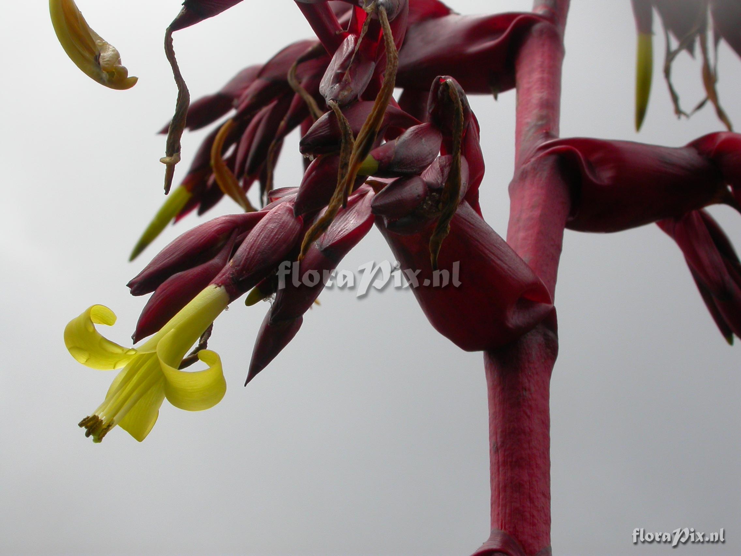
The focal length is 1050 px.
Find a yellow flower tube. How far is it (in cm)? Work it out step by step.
Location: (149, 367)
Edge pixels: (79, 423), (227, 303)
Size in pixels = sqrt((227 - 79)**2 + (423 - 303)**2) = 191 px
Physical size ~ 3.0 cm
Distance = focal length * physical size / size in pixels = 1050 * 3.0 / 191 = 16.5 cm
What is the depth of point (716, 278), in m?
0.238
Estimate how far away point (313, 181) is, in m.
0.158
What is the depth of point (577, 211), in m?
0.215
